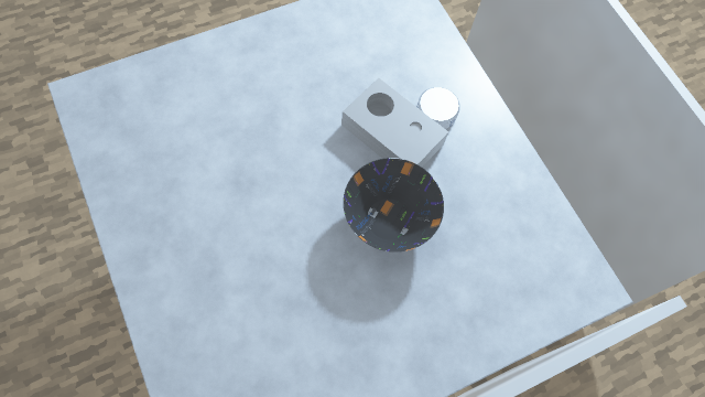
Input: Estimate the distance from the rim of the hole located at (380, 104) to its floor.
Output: 3.7 centimeters
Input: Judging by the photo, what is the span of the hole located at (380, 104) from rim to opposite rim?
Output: 5.4 centimeters
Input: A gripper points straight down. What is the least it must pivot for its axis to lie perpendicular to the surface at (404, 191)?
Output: 53°
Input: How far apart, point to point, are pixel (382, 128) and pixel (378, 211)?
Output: 16.0 centimeters
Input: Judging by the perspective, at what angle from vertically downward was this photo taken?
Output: 23°
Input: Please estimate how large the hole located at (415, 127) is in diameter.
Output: 2.4 centimeters
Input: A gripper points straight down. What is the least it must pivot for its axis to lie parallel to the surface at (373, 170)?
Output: 25°
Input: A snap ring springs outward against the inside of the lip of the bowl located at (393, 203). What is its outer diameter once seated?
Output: 17.7 centimeters
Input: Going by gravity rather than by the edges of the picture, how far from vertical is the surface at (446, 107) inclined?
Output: 90°
